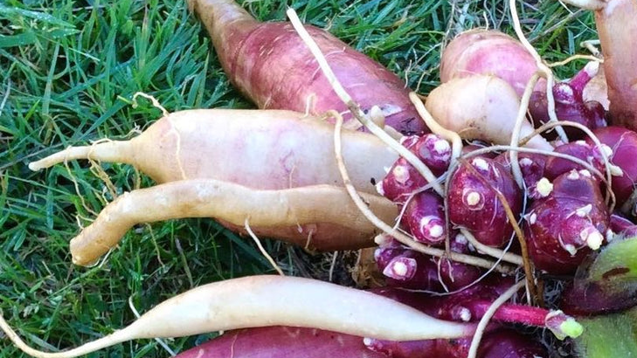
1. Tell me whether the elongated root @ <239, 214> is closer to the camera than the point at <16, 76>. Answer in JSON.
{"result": true}
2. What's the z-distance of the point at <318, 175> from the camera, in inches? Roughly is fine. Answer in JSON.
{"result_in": 28}
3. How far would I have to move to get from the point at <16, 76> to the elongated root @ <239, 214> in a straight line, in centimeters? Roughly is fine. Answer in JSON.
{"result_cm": 25}
